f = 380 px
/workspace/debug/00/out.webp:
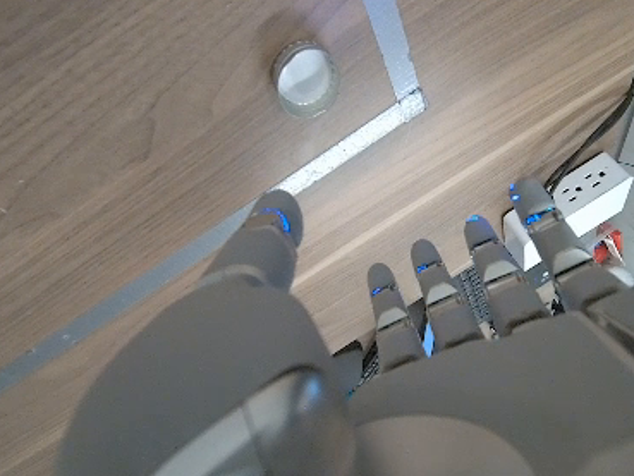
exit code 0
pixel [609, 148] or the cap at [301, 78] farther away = pixel [609, 148]
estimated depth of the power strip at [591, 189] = 0.374 m
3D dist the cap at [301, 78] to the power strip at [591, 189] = 0.343 m
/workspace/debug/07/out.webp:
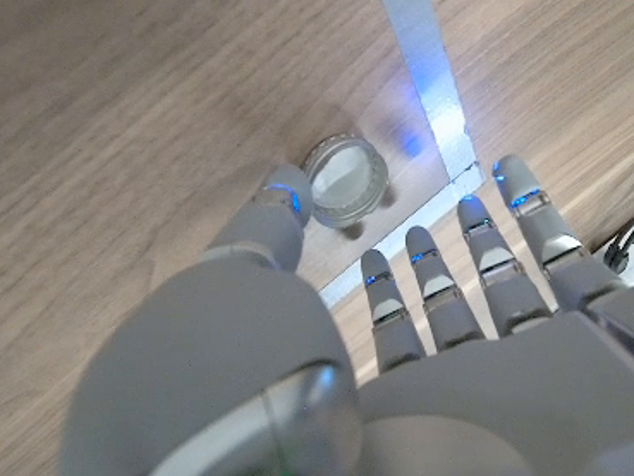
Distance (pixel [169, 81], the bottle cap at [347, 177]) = 0.076 m
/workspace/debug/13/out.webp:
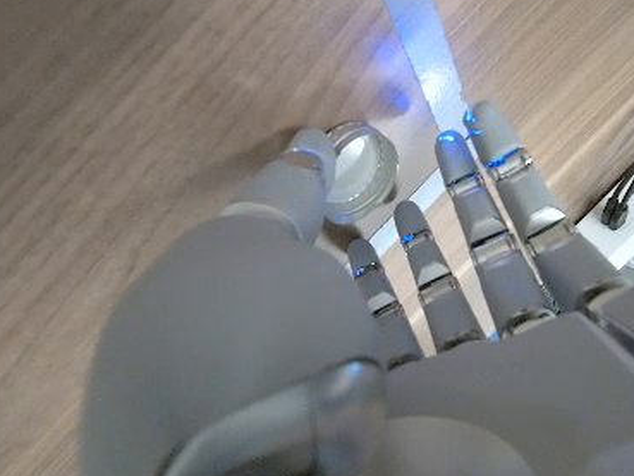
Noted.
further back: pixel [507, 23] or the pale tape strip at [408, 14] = pixel [507, 23]
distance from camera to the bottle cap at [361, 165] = 0.158 m
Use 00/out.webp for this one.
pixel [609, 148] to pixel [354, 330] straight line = 0.369 m
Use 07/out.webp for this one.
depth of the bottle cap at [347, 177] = 0.177 m
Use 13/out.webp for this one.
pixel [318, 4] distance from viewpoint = 0.126 m
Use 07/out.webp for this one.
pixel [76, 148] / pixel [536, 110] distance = 0.211 m
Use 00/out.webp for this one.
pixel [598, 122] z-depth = 0.354 m
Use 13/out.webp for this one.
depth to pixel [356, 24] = 0.135 m
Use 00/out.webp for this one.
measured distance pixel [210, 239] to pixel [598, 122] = 0.392 m
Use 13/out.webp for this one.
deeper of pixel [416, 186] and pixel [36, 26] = pixel [416, 186]
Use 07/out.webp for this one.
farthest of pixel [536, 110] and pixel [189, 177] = pixel [536, 110]
